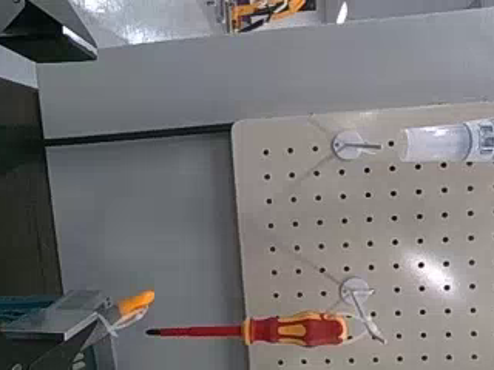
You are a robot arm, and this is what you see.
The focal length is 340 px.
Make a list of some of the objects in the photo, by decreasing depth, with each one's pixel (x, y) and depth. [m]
1. white hook: [355, 292], 0.396 m
2. white hook: [349, 145], 0.373 m

